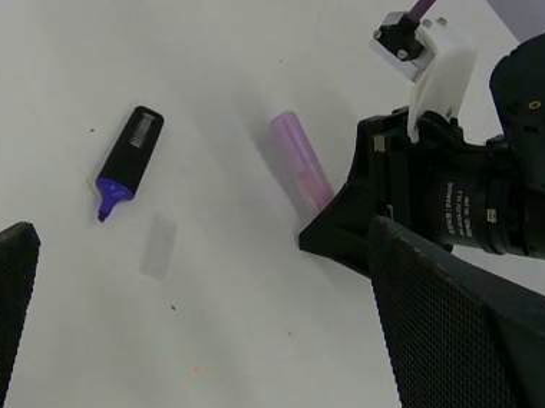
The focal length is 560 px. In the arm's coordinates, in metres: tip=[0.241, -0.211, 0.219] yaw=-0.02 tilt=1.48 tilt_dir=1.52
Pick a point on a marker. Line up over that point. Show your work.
Marker: at (128, 153)
Going straight down, the gripper lands at: (67, 392)
Offset right in the image ≈ 0.017 m
Offset up in the image ≈ 0.152 m
Image right, in the arm's axes = (cos(yaw), sin(yaw)) = (cos(-0.02), sin(-0.02)) = (1.000, -0.020)
Image up, in the arm's axes = (-sin(yaw), cos(yaw)) = (0.020, 1.000)
Move = offset right · image right + offset up · image up = 0.017 · (1.000, -0.020) + 0.152 · (0.020, 1.000) = (0.020, 0.152) m
Target = tip + move = (0.241, -0.211) + (0.020, 0.152) = (0.261, -0.059) m
Length of the move = √(0.020² + 0.152²) = 0.153 m
Lined up to begin with (within 0.02 m)? 0.153 ≥ 0.02, so no
